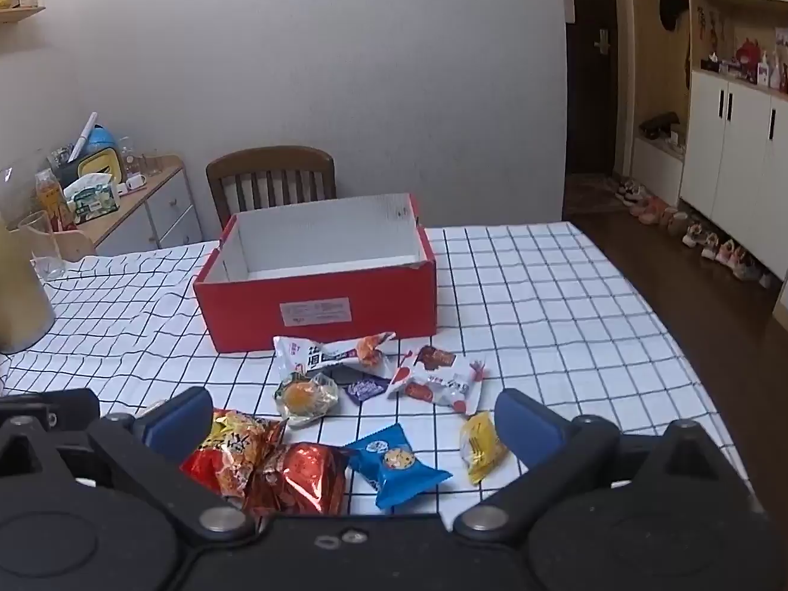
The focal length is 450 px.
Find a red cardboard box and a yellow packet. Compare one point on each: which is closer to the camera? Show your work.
Red cardboard box: at (287, 248), depth ≈ 69.9 cm
Yellow packet: at (479, 445), depth ≈ 35.6 cm
Compare the depths: 35.6 < 69.9
Answer: yellow packet
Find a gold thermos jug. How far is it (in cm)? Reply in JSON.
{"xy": [12, 308], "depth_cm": 57.9}
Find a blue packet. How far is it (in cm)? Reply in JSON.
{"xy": [383, 458], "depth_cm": 35.7}
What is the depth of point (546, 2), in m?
1.066
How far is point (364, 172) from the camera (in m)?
1.399
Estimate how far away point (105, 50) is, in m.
1.157
